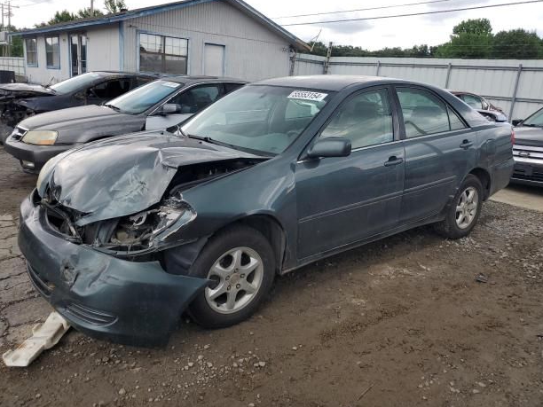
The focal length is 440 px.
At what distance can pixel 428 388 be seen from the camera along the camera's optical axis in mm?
2563

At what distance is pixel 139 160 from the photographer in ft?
9.69

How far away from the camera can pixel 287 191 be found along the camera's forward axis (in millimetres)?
3102

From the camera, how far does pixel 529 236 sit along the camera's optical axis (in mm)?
5272

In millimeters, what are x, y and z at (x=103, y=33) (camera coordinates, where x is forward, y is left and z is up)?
(15311, 5831, 5907)

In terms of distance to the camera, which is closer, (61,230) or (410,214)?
(61,230)

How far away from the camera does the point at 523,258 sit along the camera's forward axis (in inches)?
181

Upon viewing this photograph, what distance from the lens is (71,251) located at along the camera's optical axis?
100 inches

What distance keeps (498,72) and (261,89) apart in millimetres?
16951

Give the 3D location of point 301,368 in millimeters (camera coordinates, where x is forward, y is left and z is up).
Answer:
(2676, -179, -994)

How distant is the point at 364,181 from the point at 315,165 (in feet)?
1.75

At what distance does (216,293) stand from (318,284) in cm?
117

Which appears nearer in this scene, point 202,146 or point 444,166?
point 202,146

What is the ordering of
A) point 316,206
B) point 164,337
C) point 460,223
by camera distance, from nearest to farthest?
point 164,337, point 316,206, point 460,223

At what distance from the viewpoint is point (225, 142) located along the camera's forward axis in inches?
141

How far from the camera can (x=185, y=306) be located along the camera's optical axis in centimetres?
256

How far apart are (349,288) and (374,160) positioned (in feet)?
3.56

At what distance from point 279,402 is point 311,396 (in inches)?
7.5

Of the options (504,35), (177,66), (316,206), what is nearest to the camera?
(316,206)

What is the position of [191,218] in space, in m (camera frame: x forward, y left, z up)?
(2.58, 0.47, -0.09)

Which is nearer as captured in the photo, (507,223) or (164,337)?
(164,337)

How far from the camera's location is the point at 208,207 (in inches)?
105

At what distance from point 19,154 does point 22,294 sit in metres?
2.84
